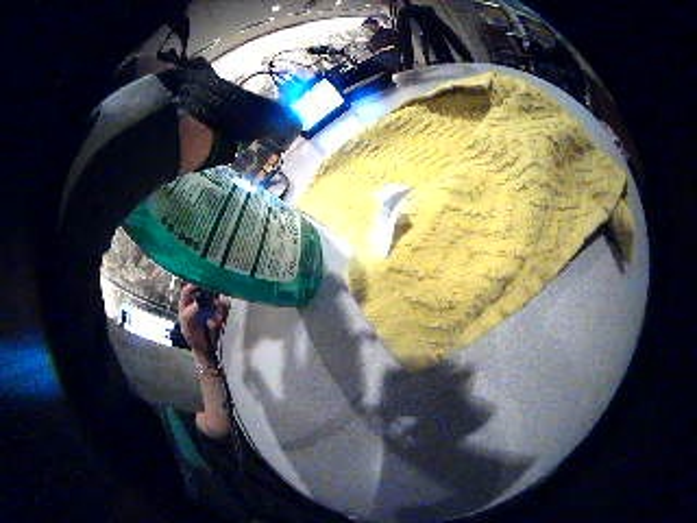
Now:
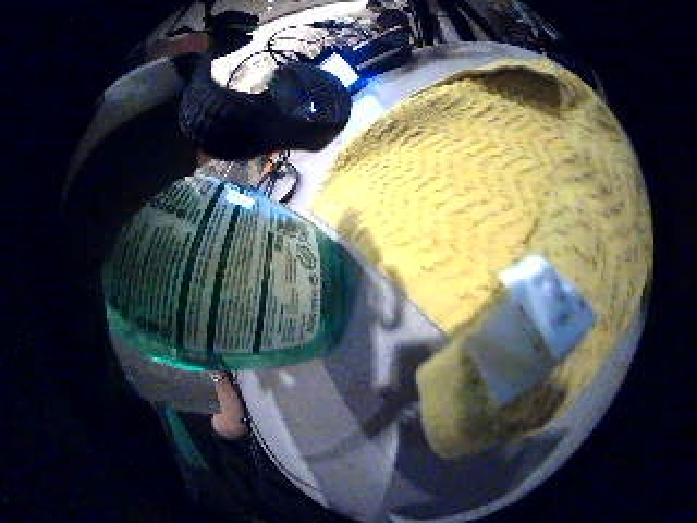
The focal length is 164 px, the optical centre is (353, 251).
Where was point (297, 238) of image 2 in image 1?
[286, 215]
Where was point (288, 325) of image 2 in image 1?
[276, 265]
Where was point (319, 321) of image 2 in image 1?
[297, 271]
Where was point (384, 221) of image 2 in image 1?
[348, 207]
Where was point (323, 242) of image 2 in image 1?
[304, 221]
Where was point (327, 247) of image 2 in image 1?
[307, 224]
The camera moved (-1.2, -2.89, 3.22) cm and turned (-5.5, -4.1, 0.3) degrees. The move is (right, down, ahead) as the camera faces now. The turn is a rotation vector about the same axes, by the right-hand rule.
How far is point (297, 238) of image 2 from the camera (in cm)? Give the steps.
In image 1: (286, 215)
Lens distortion: small
Corrected for the turn = (286, 215) rotated by (5.5, 4.1, -0.3) degrees = (298, 200)
Parallax in y = 200 - 238 = -38 px
Pixels from centre = 200 - 251 = -51 px
Depth = (focal length × move down - pixels from centre × move ahead) / parallax = (164 × (-2.89) - (-51) × 3.22) / (-38) = (-473.96 - (-164.22)) / (-38) = -309.74 / (-38) = 8.2 cm
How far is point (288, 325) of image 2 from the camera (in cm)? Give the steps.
In image 1: (276, 265)
Lens distortion: too large to triangulate
Depth by eye ≈ 5.8 cm
